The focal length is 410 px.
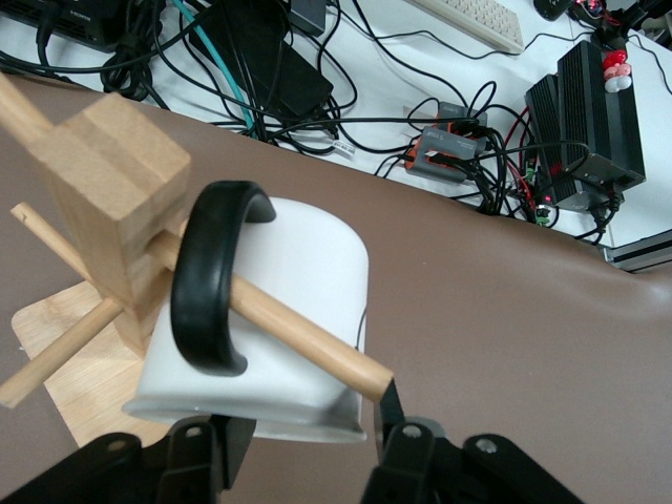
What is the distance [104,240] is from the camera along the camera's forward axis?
4.29 inches

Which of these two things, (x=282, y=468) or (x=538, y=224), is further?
(x=538, y=224)

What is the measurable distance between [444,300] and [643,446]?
1.258 feet

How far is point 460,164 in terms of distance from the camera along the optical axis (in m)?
0.597

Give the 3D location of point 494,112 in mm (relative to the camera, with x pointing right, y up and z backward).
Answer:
(277, 258, -726)

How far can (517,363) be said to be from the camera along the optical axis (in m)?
0.557

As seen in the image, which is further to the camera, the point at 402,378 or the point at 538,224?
the point at 538,224

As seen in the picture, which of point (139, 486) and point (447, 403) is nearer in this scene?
point (139, 486)

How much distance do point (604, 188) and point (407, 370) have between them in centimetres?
46.4

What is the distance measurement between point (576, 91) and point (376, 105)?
34.8 cm

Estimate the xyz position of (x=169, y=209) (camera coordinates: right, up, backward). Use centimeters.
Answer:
(-4.5, 1.2, -10.8)

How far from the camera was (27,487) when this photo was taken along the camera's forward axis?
92 millimetres

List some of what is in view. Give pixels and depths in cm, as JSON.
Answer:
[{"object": "wooden peg", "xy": [294, 337], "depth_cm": 10.6}, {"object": "cup", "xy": [305, 263], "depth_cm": 13.6}]

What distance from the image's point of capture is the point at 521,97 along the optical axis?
2.536ft

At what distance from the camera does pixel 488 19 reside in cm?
77.1

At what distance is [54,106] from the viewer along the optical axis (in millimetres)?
422

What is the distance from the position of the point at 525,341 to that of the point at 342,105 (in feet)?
1.408

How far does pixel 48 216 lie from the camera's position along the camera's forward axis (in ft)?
1.287
